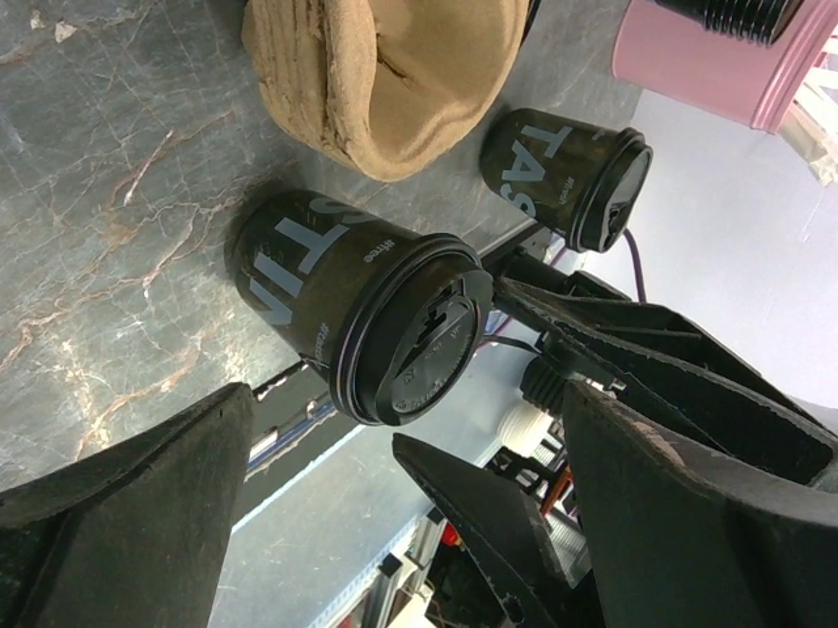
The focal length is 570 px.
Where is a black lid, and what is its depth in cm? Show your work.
Location: (413, 339)
Edge pixels: (349, 413), (480, 263)
Span in pixels = sqrt((480 - 349)^2 + (413 - 263)^2) = 199 px
Physical span: about 8.1 cm
Depth = focal length * physical span / span in pixels = 570 * 8.1 / 199 = 23.2 cm
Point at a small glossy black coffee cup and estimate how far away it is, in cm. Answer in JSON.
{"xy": [369, 293], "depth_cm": 21.3}
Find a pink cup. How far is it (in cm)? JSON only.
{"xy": [716, 72], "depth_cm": 47.8}
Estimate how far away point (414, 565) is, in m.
0.92
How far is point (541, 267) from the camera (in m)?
0.53
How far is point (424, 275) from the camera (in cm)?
21.8
